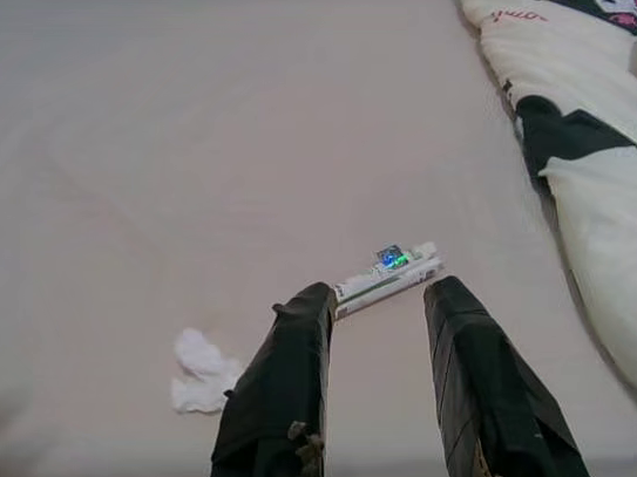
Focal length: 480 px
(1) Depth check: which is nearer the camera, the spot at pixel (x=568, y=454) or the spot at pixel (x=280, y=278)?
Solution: the spot at pixel (x=568, y=454)
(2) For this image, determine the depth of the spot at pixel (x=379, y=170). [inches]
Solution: 20.5 inches
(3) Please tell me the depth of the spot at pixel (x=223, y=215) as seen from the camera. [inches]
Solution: 18.8 inches
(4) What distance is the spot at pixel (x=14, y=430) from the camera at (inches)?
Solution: 13.5 inches
